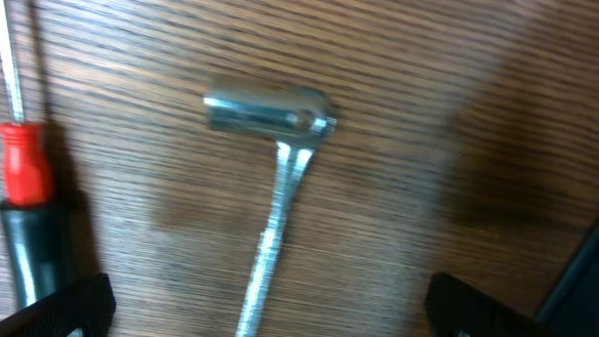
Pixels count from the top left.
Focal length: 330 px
What about the screwdriver at (33, 216), within 5 centimetres of the jaw tips? Reply YES or NO. NO
